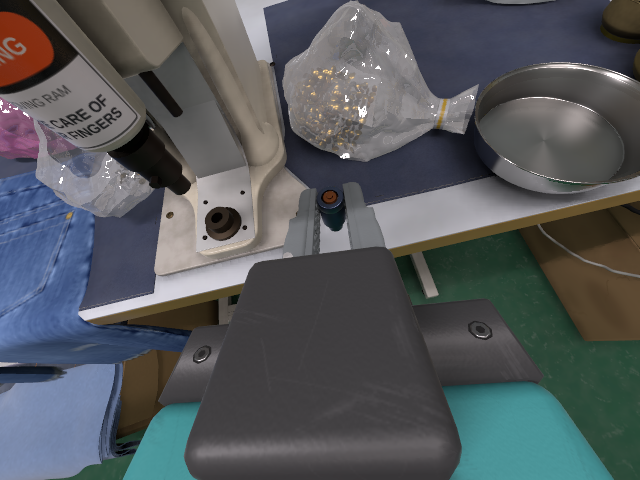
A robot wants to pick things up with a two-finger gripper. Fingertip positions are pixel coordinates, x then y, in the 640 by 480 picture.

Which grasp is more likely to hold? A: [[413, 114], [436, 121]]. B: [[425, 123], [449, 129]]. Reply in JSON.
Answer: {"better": "B", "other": "finger_hits_object"}

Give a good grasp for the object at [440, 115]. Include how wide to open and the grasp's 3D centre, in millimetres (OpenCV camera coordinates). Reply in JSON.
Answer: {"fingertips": [[422, 125], [452, 126]], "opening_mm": 33, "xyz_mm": [137, -133, 280]}

